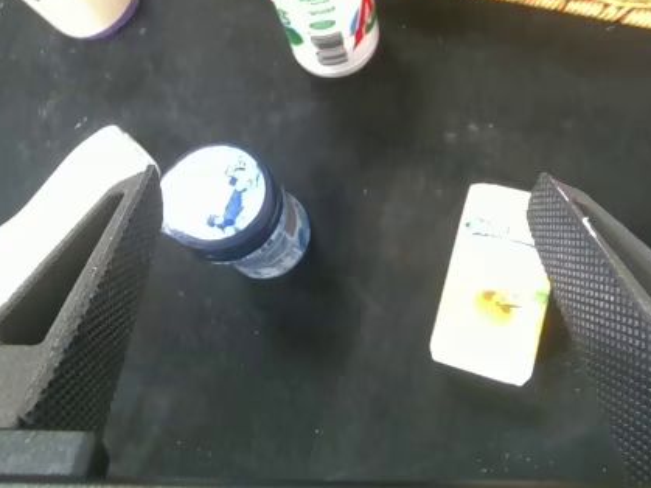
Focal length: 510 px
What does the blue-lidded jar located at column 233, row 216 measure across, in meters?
0.045 meters
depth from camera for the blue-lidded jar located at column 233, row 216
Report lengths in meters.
0.199 meters
